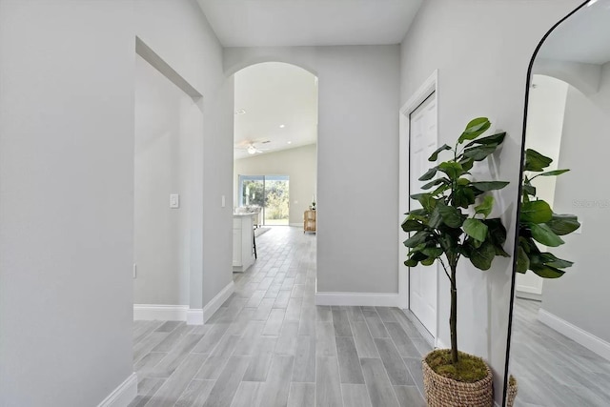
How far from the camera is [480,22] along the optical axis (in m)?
1.59

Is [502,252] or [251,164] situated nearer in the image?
[502,252]

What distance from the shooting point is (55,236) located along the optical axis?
1121mm

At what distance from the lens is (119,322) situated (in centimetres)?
151

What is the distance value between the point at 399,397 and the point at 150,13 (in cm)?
278

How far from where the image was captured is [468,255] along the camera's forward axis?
134 centimetres

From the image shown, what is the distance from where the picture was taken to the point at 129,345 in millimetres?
1600

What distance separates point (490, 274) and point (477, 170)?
1.92ft

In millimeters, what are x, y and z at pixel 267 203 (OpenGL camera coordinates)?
(-1713, 0, -12805)

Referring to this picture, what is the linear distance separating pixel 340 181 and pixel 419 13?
1.72 meters

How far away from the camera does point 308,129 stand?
9555mm

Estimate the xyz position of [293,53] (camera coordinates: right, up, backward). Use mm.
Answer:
(-135, 1698, -3193)

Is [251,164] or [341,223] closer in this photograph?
[341,223]

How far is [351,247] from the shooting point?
10.4 feet

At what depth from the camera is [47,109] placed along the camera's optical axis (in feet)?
3.54

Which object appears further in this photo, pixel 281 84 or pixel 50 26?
pixel 281 84

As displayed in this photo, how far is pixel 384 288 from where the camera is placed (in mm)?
3139

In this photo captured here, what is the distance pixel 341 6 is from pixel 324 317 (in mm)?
2932

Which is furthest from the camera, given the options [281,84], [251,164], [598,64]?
[251,164]

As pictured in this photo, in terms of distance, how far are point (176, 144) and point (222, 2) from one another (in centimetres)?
133

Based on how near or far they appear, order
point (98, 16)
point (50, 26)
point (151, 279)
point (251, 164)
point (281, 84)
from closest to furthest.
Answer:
point (50, 26) → point (98, 16) → point (151, 279) → point (281, 84) → point (251, 164)

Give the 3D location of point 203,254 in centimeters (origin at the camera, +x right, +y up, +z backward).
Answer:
(-97, -49, -268)

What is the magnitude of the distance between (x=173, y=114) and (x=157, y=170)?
554 mm
